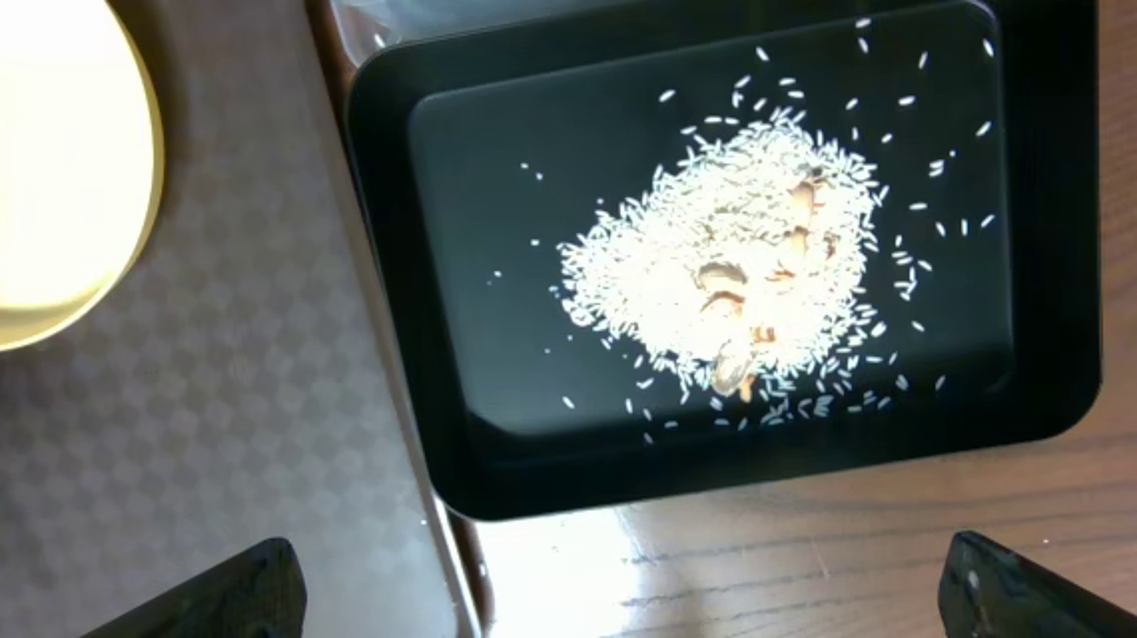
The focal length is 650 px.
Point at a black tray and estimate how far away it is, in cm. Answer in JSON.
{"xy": [531, 92], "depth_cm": 27.1}
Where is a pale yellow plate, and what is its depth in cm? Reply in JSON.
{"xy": [66, 102], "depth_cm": 27.3}
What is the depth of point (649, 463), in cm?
29.7
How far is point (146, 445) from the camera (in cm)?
30.6
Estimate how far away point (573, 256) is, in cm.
28.5
